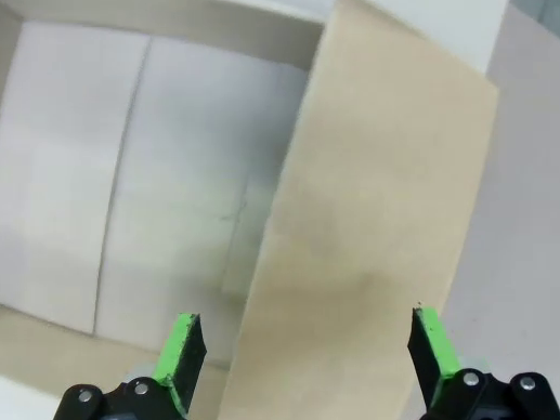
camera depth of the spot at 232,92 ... 281 mm.
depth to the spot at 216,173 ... 288 mm.
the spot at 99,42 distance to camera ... 266 mm.
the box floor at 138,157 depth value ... 281 mm.
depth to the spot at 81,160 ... 278 mm.
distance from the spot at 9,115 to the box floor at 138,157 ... 126 mm.
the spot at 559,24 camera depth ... 1154 mm.
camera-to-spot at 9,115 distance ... 266 mm.
